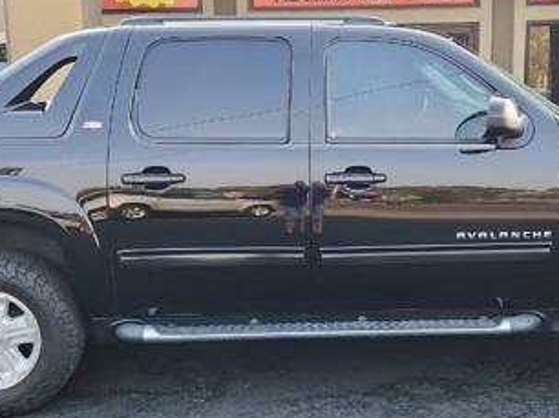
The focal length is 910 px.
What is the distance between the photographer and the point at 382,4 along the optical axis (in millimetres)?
11746

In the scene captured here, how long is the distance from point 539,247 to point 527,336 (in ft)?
4.64

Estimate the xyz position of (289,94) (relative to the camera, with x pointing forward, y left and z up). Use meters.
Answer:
(4.52, -0.05, 0.57)

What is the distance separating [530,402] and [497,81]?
1.62 metres

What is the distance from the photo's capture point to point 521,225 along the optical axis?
4.42m

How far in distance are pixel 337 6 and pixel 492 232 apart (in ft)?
25.6

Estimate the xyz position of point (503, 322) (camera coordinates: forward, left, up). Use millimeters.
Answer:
(4544, -1129, -572)

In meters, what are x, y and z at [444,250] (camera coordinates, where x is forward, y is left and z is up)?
(4.44, -0.81, -0.21)

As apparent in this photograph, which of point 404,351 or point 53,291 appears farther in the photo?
point 404,351

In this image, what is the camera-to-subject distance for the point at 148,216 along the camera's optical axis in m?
4.38

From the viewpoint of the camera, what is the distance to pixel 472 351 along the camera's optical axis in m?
5.36

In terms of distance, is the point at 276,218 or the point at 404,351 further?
the point at 404,351

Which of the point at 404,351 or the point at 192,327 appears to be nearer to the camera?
the point at 192,327

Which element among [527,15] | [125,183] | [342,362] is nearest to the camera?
[125,183]

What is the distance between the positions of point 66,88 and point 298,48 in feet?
3.83

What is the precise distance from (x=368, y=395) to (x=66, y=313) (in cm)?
158

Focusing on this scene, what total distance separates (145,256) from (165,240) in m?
0.13

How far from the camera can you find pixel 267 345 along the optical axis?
5.57 metres

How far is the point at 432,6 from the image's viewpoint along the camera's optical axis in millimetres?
11751

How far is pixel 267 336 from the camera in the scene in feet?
14.8

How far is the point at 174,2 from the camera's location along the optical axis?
11.8 m

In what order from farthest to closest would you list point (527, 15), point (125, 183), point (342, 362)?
point (527, 15) > point (342, 362) > point (125, 183)

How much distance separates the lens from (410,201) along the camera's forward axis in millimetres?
4384
